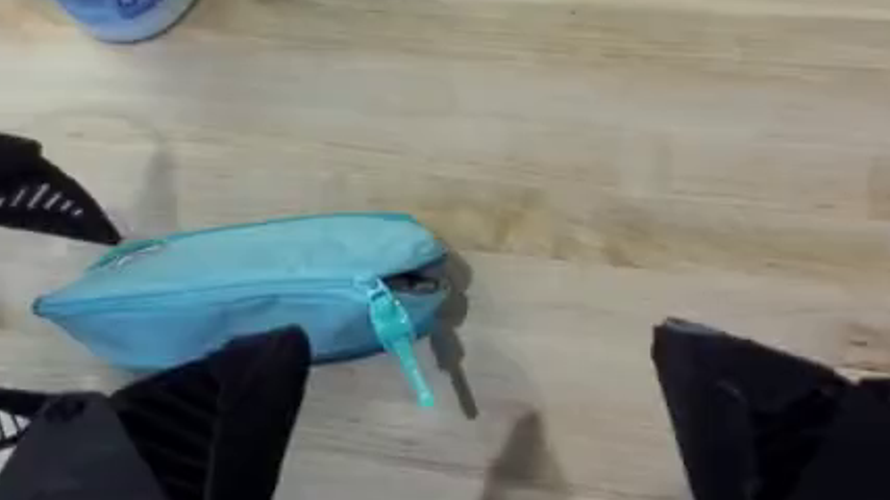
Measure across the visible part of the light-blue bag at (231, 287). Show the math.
Actual span ≈ 19.4 cm
Edge pixels: (89, 270), (434, 312)
Span in the image = √((434 − 89)² + (312 − 270)²) = 348 px
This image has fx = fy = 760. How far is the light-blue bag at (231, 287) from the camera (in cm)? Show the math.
Depth = focal length × actual span / span in the image = 760 × 19.4 / 348 = 42.4 cm
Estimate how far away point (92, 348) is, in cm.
43.1
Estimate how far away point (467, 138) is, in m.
0.50
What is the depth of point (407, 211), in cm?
49.1
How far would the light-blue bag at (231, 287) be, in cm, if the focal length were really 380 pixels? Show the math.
Depth = focal length × actual span / span in the image = 380 × 19.4 / 348 = 21.2 cm
